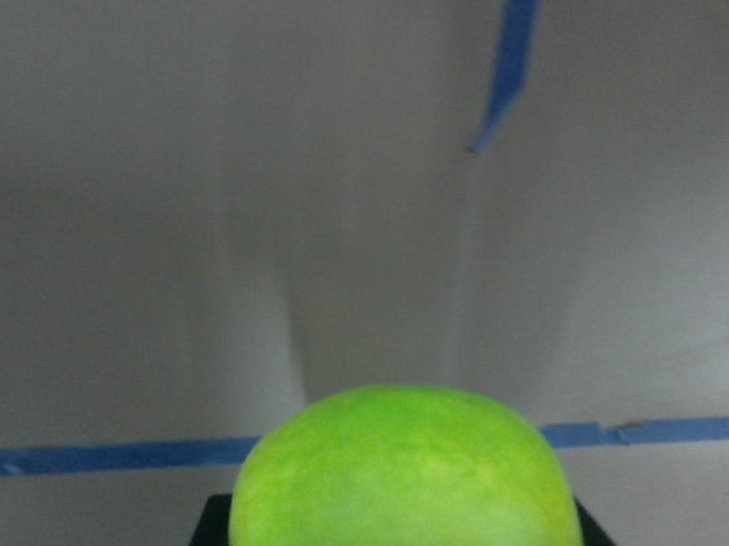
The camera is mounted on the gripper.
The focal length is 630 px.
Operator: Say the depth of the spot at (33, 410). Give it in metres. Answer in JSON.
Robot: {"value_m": 0.177}
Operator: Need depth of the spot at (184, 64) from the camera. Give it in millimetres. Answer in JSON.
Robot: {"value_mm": 160}
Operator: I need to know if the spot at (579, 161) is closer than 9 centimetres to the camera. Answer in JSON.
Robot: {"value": false}
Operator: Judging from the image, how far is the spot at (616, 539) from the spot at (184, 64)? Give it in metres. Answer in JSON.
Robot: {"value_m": 0.203}
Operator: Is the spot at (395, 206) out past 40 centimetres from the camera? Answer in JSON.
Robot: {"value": false}
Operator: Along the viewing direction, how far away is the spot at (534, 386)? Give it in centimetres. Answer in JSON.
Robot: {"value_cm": 19.7}
